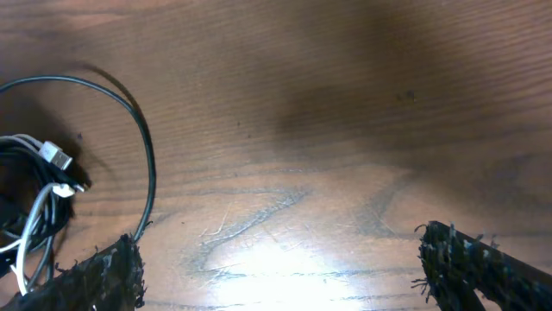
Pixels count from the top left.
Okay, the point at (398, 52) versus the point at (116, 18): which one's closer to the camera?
The nearer to the camera, of the point at (398, 52) and the point at (116, 18), is the point at (398, 52).
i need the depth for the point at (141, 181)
Relative to the camera, the point at (141, 181) sits at a depth of 236 millimetres.
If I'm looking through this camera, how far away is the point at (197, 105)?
The picture puts the point at (197, 105) at a depth of 235 millimetres.
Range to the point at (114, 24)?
The point at (114, 24) is at a depth of 253 millimetres.
